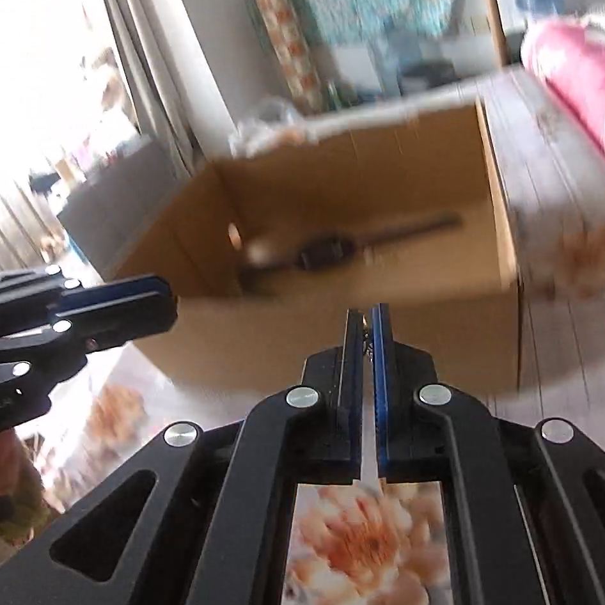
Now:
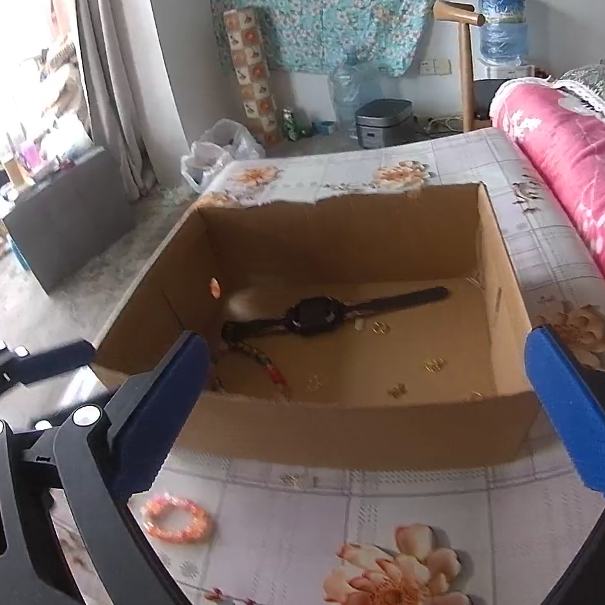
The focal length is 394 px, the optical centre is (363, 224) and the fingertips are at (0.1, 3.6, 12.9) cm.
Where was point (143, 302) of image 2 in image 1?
[154, 242]
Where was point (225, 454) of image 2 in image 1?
[224, 387]
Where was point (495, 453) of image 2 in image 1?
[488, 381]
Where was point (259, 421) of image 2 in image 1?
[230, 336]
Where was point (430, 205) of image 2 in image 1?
[430, 131]
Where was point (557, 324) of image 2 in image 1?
[576, 245]
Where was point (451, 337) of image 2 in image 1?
[462, 262]
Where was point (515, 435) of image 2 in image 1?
[507, 358]
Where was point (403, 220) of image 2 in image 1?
[405, 150]
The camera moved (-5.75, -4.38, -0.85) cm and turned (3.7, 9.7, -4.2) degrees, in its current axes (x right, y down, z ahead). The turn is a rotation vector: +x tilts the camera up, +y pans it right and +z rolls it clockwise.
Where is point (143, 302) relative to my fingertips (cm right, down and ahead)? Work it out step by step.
In image 1: (154, 242)
Lens distortion: noticeable, but triangulation still works here
With the camera's turn undone = (154, 242) rotated by (-3.7, -9.7, 4.2) degrees = (56, 251)
Disparity in x = 56 − 143 = -87 px
Pixels from centre = 56 − 363 = -307 px
Depth = (focal length × move right − pixels from centre × move ahead) / disparity = (394 × (-5.75) − (-307) × (-0.85)) / (-87) = (-2265.5 − 260.95) / (-87) = -2526.45 / (-87) = 29.0 cm
Right of the camera ≈ -18.5 cm
Down from the camera ≈ 6.6 cm
From the fingertips = (right, down, depth) − fingertips = (-18.5, 6.6, 29.0) − (0.1, 3.6, 12.9) = (-18.6, 3.0, 16.1) cm
Between the fingers? no
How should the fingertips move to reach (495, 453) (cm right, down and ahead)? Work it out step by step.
In image 1: (488, 381)
Lens distortion: too large to triangulate
Estimated depth ≈ 22.1 cm
Right of the camera ≈ 8.9 cm
Down from the camera ≈ 15.3 cm
From the fingertips = (right, down, depth) − fingertips = (8.9, 15.3, 22.1) − (0.1, 3.6, 12.9) = (8.8, 11.7, 9.2) cm
Between the fingers? no
